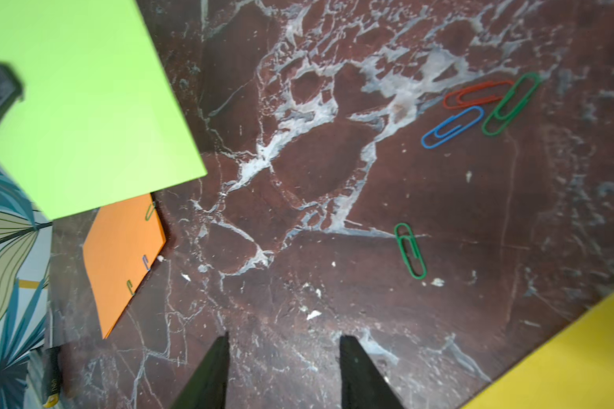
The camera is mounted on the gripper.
**Which side of the fingers is the yellow sheet at 587,386 on, and how far over? Reply in plain English.**
The horizontal offset in the image from the tool tip to the yellow sheet at 587,386 is 11.7 centimeters right.

**How far would my fingertips travel in a straight line to get to the orange sheet at 125,239? Reply in plain English.**
The distance separating the orange sheet at 125,239 from the fingertips is 31.3 centimeters.

**How far ahead of the fingertips is the green paperclip at 495,115, measured along the gripper's pointing direction? Reply in plain English.**
The gripper's remaining advance to be level with the green paperclip at 495,115 is 6.2 centimeters.

**What is the remaining forward travel for the fingers to reach the red paperclip at 485,85? Reply in plain English.**
Along the gripper's pointing direction, the red paperclip at 485,85 lies ahead of the fingertips by 7.2 centimeters.

**The green paperclip at 495,115 — left of the gripper or not? Yes or no?**
no

